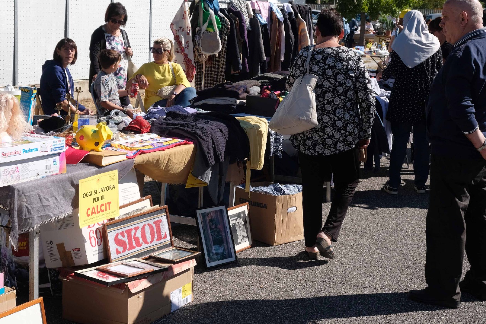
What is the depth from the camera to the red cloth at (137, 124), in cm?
402.0
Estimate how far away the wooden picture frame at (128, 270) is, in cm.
318.2
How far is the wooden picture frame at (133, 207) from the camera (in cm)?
368.9
